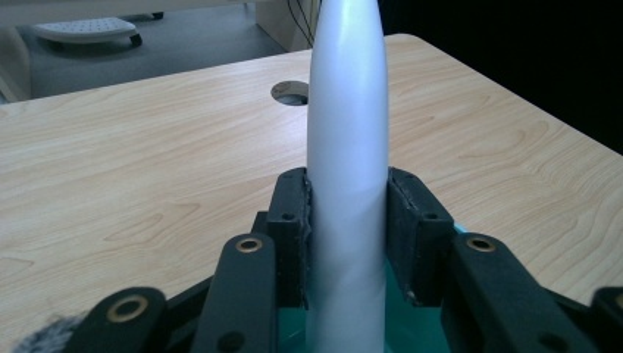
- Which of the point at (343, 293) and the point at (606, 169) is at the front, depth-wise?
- the point at (343, 293)
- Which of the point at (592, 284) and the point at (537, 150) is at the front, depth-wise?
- the point at (592, 284)
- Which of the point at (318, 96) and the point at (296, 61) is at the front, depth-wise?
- the point at (318, 96)
